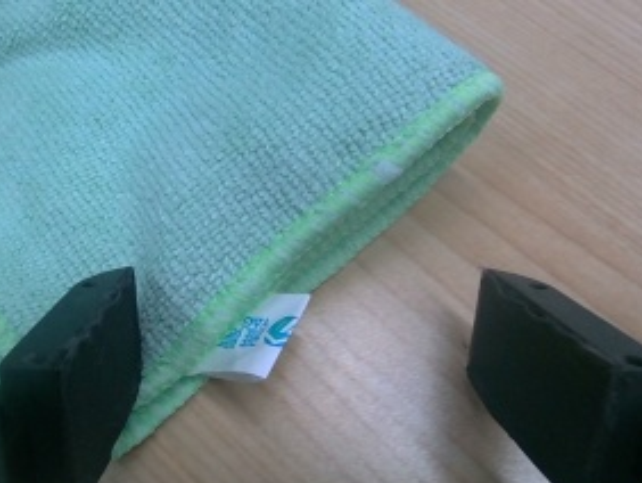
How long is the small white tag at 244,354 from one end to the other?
2.0 centimeters.

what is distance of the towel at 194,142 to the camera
10.0 centimeters.

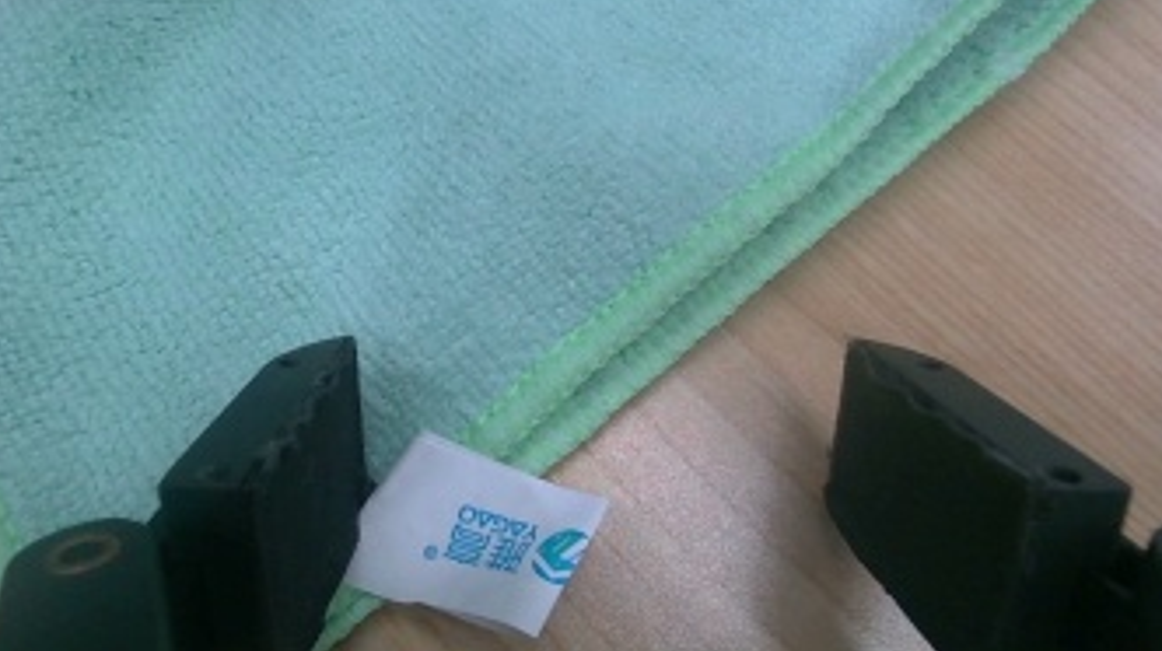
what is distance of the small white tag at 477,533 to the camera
10.1 centimeters.

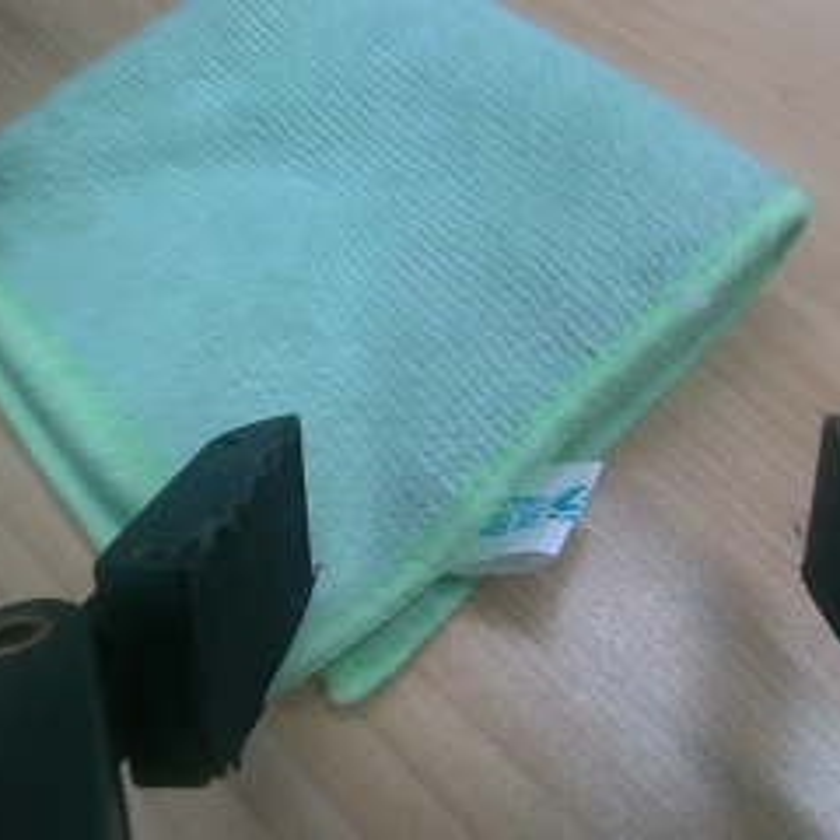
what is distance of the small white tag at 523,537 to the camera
10.5 centimeters.

